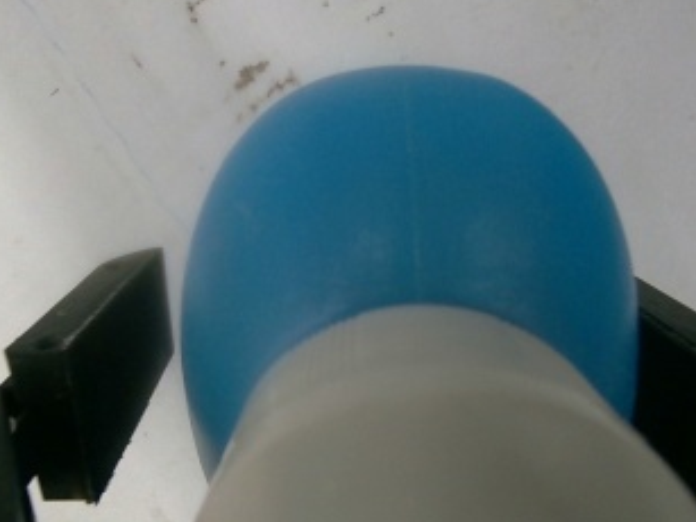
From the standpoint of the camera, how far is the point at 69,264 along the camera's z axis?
220 mm

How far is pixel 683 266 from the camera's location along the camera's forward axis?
218 mm

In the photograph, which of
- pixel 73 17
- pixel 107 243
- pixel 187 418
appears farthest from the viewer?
pixel 187 418

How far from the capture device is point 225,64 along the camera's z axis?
7.71 inches

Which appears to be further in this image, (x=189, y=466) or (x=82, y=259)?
(x=189, y=466)

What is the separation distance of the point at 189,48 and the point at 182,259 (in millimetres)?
90

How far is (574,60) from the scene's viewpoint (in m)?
0.196

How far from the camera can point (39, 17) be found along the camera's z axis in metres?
0.191

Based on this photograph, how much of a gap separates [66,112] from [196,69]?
0.061 m

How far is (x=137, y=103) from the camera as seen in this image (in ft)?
0.657

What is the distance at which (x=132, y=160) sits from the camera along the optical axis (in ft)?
0.678

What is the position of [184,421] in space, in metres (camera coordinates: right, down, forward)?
(-0.083, 0.081, 0.242)

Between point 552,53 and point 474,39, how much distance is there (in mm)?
30

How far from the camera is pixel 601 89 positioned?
0.199 metres

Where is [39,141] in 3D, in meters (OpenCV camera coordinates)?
(-0.136, -0.052, 0.205)

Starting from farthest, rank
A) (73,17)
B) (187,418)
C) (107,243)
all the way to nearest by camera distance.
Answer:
(187,418) > (107,243) > (73,17)

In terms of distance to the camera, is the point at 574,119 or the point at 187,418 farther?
the point at 187,418

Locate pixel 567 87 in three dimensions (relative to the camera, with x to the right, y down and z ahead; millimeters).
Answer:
(85, -67, 198)

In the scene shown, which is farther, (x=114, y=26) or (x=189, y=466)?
(x=189, y=466)

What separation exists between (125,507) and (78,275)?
132mm

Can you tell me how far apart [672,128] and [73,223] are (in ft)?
0.835

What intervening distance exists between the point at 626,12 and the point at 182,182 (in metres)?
0.186

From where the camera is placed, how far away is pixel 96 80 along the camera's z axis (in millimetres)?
198
